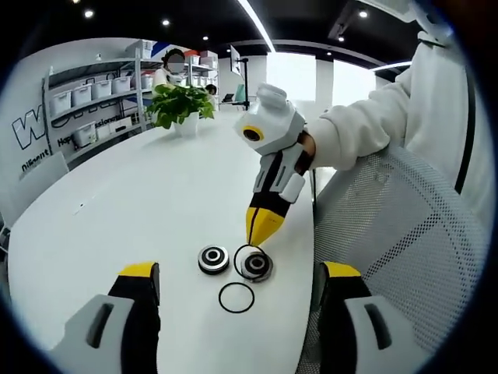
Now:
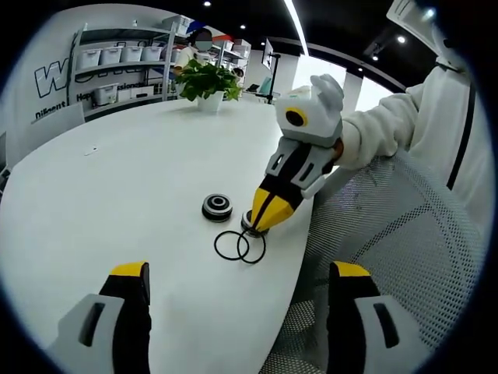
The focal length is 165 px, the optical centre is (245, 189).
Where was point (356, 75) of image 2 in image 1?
[327, 60]
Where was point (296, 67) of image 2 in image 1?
[265, 66]
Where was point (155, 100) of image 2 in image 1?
[135, 131]
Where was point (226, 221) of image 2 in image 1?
[225, 272]
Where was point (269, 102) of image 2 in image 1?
[247, 108]
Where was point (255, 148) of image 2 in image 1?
[241, 169]
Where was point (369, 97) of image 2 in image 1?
[344, 79]
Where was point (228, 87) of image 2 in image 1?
[201, 106]
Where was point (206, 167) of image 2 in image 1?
[193, 206]
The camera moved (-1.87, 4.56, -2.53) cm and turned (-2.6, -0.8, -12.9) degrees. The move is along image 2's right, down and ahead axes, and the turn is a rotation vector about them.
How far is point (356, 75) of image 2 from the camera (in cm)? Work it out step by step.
Match in image 1: (327, 60)
Lens distortion: too large to triangulate
Depth ≈ 346.4 cm
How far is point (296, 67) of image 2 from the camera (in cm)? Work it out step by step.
Match in image 1: (265, 66)
Lens distortion: too large to triangulate
Depth ≈ 410.2 cm
